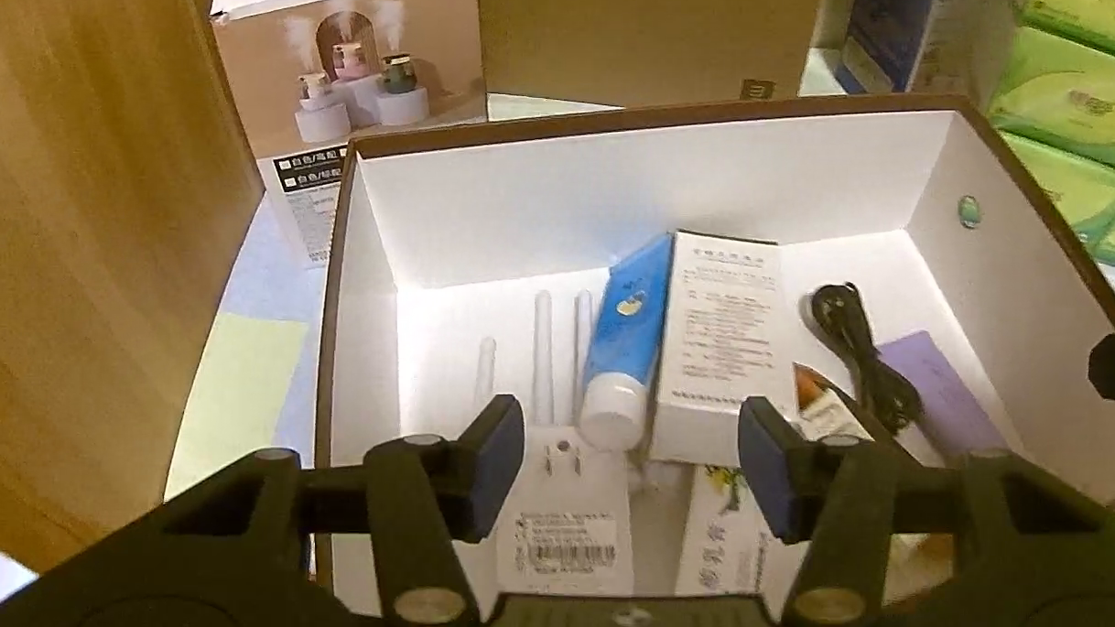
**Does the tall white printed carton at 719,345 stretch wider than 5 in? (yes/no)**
no

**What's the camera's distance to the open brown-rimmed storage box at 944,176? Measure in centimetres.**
39.1

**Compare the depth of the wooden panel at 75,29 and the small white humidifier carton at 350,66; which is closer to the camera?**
wooden panel

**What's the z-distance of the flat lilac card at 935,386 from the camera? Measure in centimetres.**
34.9

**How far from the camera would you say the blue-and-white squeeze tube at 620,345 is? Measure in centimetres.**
31.9

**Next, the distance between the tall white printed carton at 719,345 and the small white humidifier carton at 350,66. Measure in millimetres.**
219

